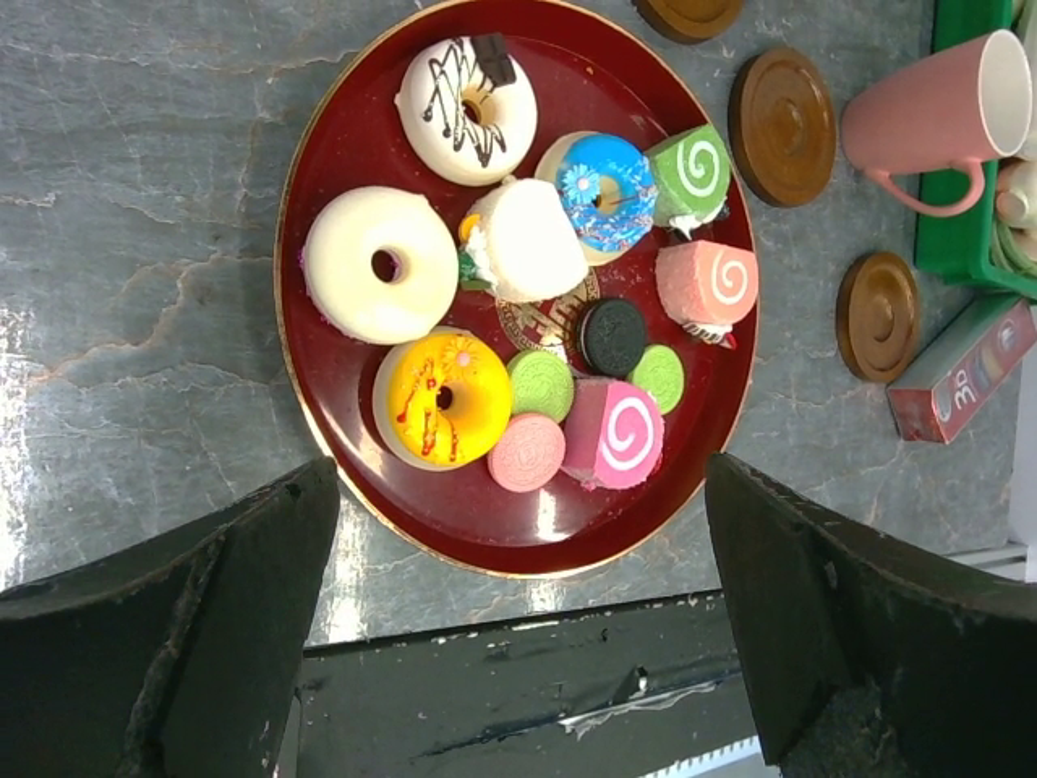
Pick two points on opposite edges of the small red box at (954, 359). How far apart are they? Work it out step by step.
Real size ≈ 7.0 cm
Edges: (935, 340), (991, 395)
Apparent size = √((991 - 935)² + (395 - 340)²) = 78 px
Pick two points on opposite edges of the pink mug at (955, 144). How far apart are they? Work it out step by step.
Real size ≈ 10.7 cm
Edges: (914, 62), (979, 192)
Apparent size = √((979 - 914)² + (192 - 62)²) = 145 px
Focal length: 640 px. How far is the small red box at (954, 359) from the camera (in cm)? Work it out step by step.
Distance = focal length × real size / apparent size = 640 × 7.0 / 78 = 57.4 cm
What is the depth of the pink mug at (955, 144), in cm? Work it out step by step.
Distance = focal length × real size / apparent size = 640 × 10.7 / 145 = 47.2 cm
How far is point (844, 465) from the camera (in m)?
0.53
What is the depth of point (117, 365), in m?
0.25
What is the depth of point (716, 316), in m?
0.38
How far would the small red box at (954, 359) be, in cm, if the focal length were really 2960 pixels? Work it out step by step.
Distance = focal length × real size / apparent size = 2960 × 7.0 / 78 = 265.6 cm
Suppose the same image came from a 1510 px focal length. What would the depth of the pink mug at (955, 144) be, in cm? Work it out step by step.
Distance = focal length × real size / apparent size = 1510 × 10.7 / 145 = 111.4 cm
